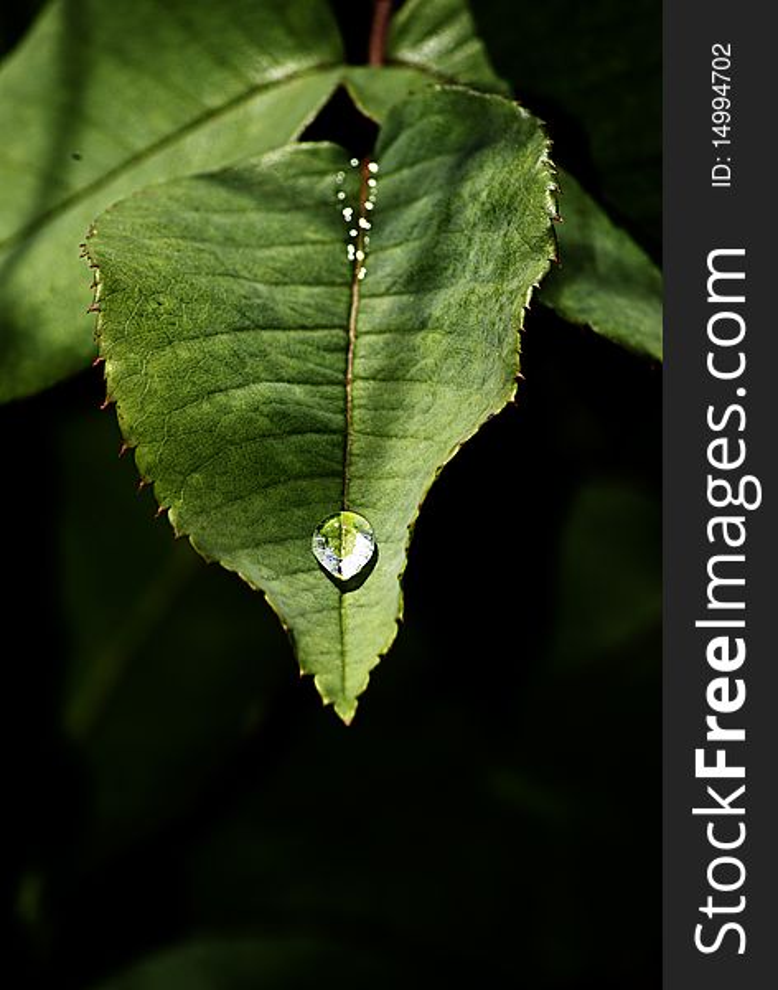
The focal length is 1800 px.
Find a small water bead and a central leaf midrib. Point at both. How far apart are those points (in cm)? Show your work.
Small water bead: pixel (343, 545), depth ≈ 14.6 cm
Central leaf midrib: pixel (348, 380), depth ≈ 15.3 cm
Offset in the image plane ≈ 1.4 cm
Depth offset = 15.3 − 14.6 = 0.7 cm
Straight-line distance = √(offset in the image plane² + depth offset²) = √(1.4² + 0.7²) = 1.6 cm
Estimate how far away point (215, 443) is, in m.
0.151
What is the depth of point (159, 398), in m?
0.152
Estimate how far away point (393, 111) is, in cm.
17.0
